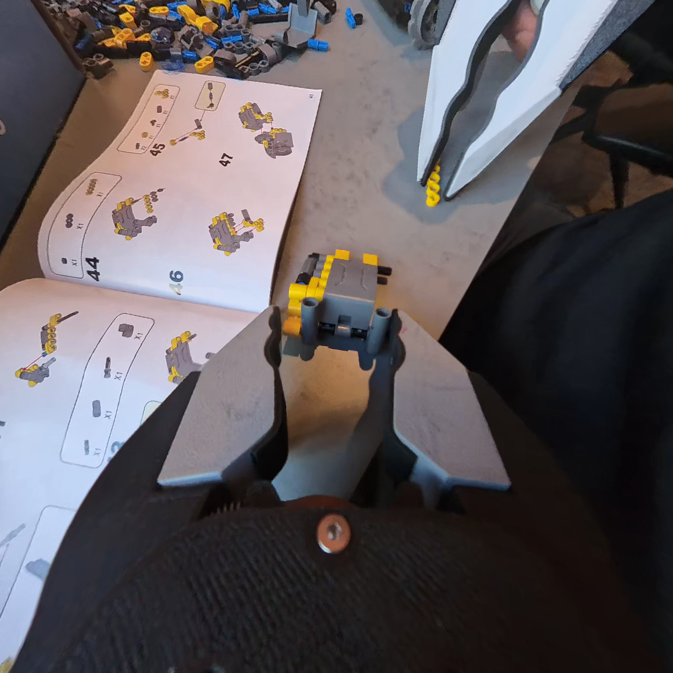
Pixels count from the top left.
- Which has more distance from the camera: the point at column 13, row 599 or the point at column 275, row 55?
- The point at column 275, row 55 sits farther back.
- Which has more distance from the camera: the point at column 135, row 249 or the point at column 629, row 517?
- The point at column 135, row 249 sits farther back.
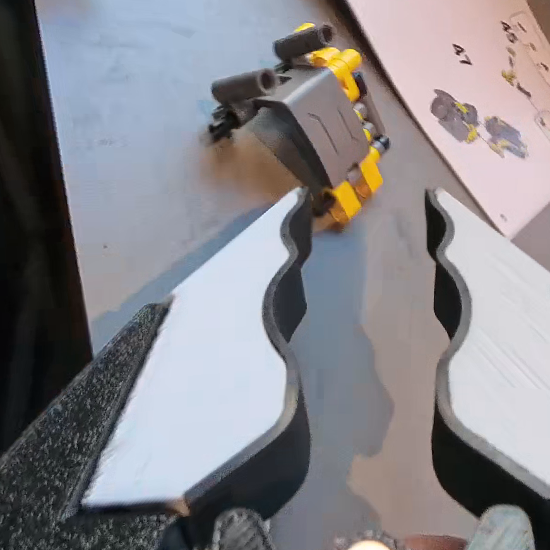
- Which has more distance from the camera: the point at column 323, row 196 or the point at column 342, row 16?
- The point at column 342, row 16 sits farther back.
- Which has more distance from the camera: the point at column 172, row 362 or the point at column 547, row 232?
- The point at column 547, row 232 sits farther back.
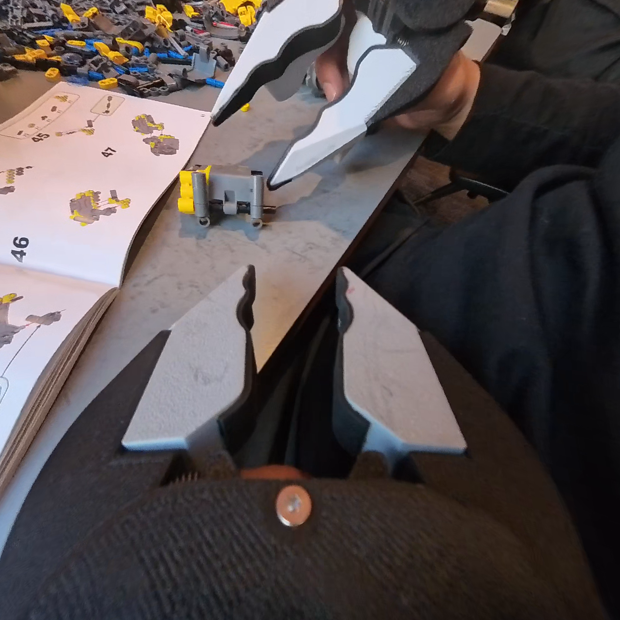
- Which has more distance from the camera: the point at column 29, row 220 or the point at column 441, row 194?
- The point at column 441, row 194 sits farther back.
- Which has more distance from the camera: the point at column 462, row 439 or the point at column 534, row 270?
- The point at column 534, row 270 sits farther back.
